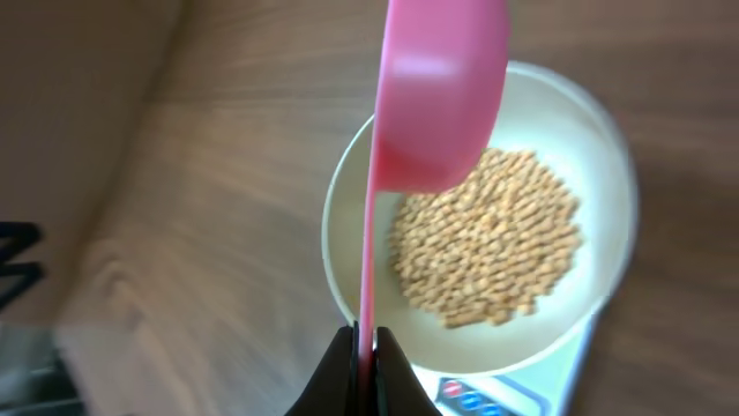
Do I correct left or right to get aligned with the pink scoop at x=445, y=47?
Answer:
right
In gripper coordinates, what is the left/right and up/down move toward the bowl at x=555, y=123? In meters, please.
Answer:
0.10 right and 0.03 up
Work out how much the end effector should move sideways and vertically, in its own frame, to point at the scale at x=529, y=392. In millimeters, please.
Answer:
99 right and 125 down
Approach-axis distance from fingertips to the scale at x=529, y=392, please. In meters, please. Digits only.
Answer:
0.09
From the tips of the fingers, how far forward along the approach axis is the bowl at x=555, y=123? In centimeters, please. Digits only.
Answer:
13
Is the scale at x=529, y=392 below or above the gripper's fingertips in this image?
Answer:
below
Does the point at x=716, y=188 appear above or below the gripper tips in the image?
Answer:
above
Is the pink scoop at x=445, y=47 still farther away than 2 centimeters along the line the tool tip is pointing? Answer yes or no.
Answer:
yes
